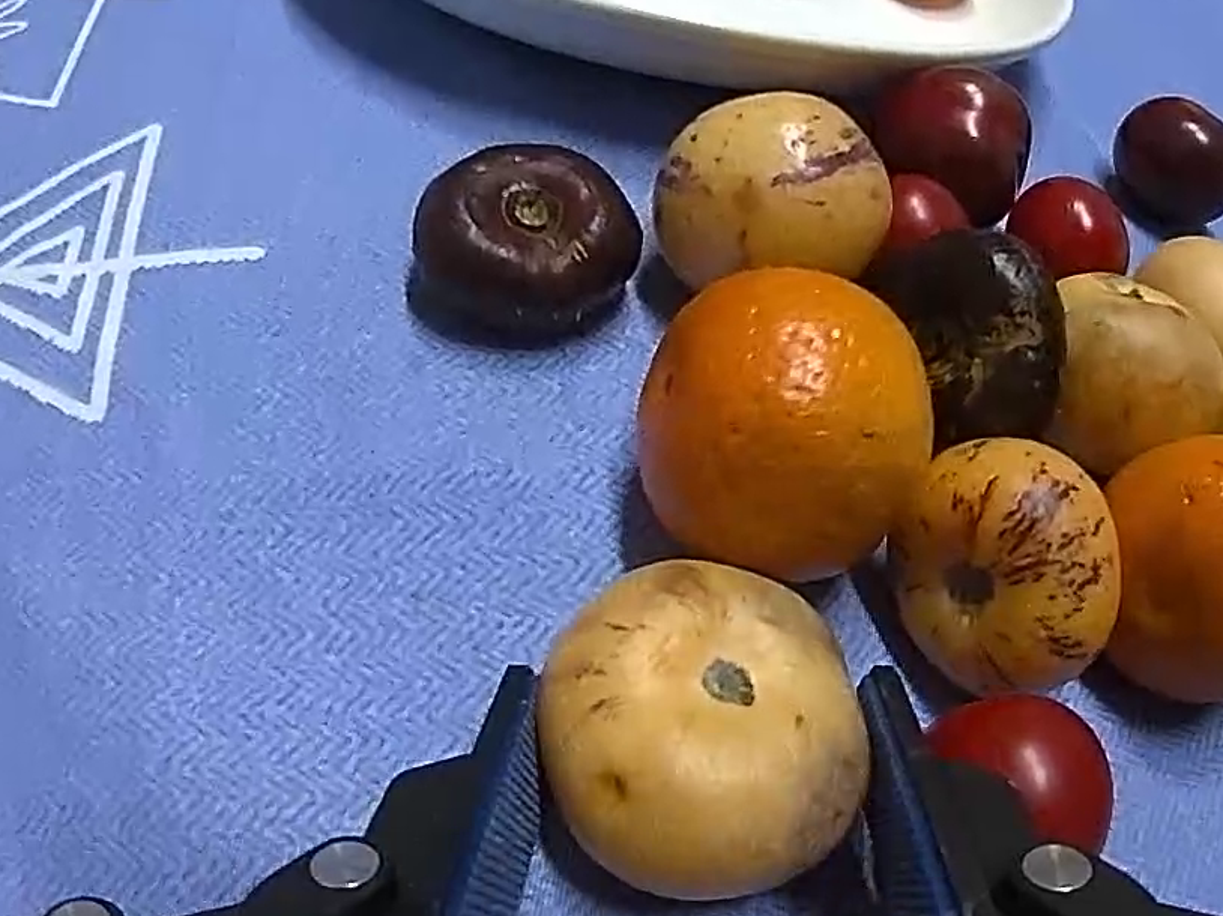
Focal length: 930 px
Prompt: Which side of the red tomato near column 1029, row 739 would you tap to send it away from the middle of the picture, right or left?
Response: Left

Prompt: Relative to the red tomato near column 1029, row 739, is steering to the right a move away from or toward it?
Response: Toward

